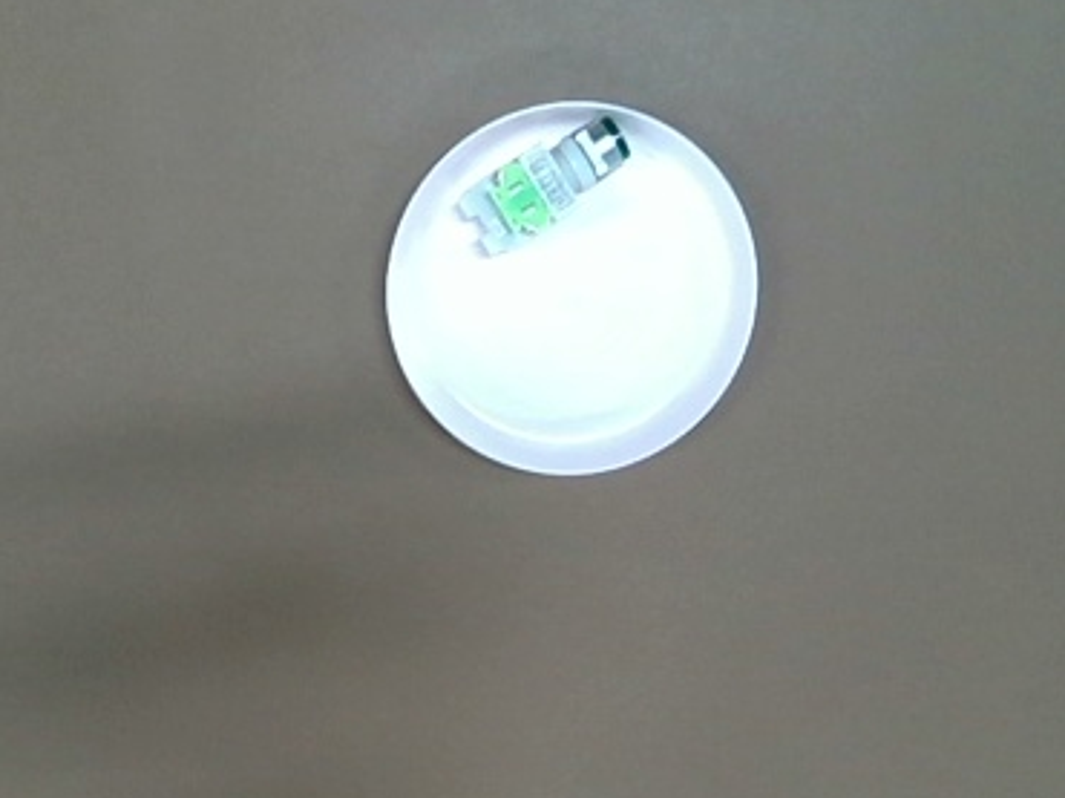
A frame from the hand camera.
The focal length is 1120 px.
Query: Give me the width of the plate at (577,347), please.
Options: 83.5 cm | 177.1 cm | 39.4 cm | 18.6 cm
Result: 18.6 cm
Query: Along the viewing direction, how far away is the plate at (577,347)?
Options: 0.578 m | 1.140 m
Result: 0.578 m
